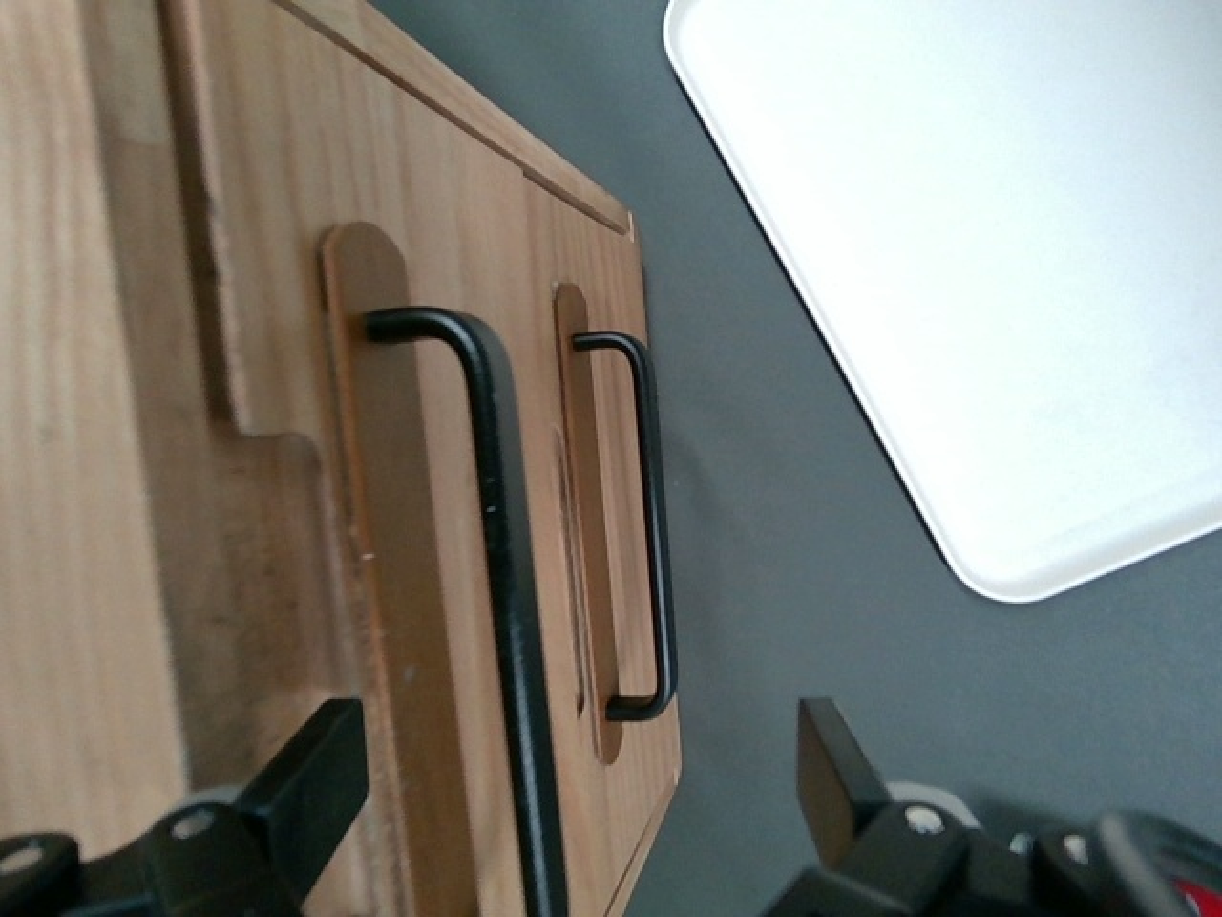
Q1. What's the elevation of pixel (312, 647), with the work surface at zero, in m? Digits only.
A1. 0.308

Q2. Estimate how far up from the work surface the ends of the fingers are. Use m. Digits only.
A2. 0.294

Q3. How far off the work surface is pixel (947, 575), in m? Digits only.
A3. 0.000

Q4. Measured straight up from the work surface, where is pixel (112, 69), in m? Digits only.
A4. 0.331

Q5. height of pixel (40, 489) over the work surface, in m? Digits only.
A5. 0.340

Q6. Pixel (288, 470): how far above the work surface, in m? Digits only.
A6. 0.306

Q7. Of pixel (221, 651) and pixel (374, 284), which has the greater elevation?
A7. pixel (221, 651)

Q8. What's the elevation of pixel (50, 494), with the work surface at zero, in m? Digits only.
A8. 0.340

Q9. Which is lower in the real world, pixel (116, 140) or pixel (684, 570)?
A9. pixel (684, 570)

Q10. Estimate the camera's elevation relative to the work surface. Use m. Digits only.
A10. 0.431

